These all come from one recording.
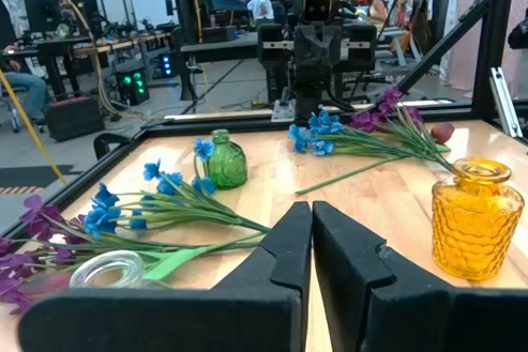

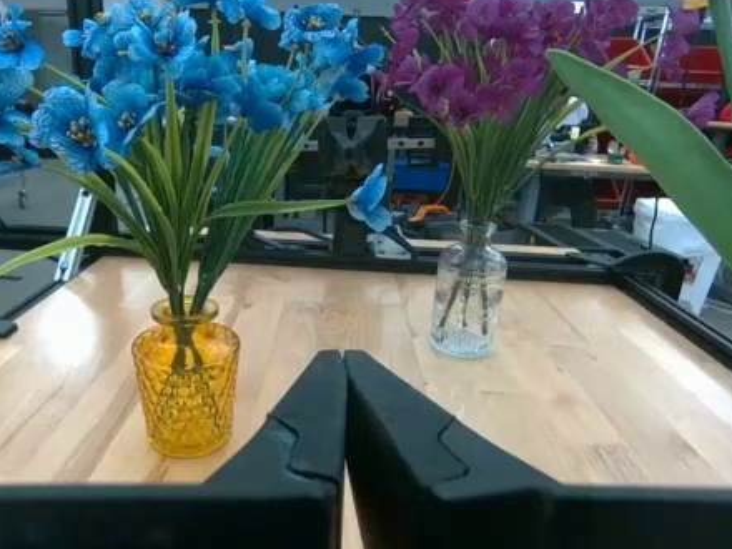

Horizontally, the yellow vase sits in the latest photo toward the left.
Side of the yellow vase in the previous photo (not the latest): right.
